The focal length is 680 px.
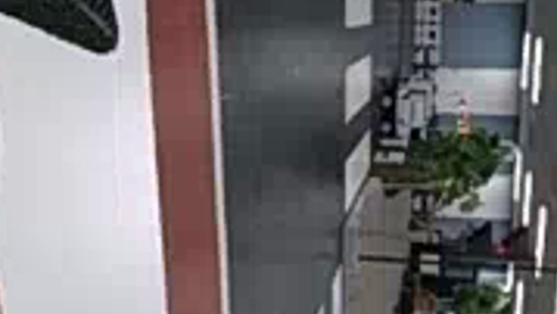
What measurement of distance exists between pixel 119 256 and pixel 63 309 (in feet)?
0.259

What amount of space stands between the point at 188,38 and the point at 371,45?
5801 mm

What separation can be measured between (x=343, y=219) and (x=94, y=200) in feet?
20.975

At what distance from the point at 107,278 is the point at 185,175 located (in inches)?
95.96

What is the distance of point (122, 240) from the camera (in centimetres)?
55.3

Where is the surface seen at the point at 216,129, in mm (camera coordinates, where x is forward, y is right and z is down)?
(3296, -282, -129)

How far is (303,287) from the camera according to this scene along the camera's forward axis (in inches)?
203.74

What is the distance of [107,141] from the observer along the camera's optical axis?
526 mm

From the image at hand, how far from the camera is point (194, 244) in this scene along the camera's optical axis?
3073mm

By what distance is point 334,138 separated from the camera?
6.205 m

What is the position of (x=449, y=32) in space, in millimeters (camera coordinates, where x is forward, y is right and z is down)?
(12673, 3275, -2370)

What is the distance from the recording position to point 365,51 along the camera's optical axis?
789.2 cm

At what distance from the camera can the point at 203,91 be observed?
3152 millimetres

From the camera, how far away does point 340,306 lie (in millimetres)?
6693

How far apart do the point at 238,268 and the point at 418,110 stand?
20.868ft

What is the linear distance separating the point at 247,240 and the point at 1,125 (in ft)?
11.237

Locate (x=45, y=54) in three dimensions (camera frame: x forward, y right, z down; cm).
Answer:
(45.1, -14.4, -6.4)

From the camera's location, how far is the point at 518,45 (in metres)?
12.377
